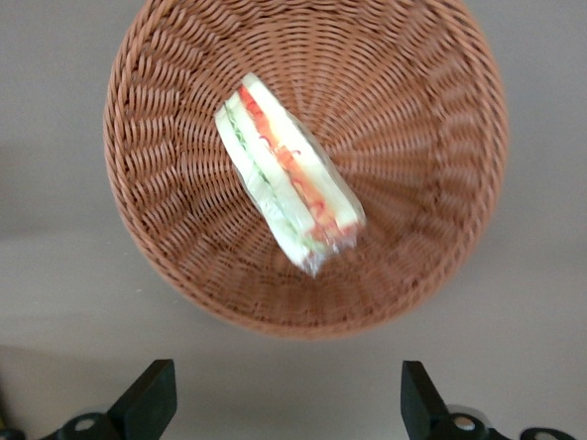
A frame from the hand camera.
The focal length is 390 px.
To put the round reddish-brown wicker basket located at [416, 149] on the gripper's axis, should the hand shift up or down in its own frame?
up
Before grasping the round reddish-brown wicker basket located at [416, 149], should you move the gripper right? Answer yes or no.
yes
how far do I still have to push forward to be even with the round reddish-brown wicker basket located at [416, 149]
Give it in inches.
6.9
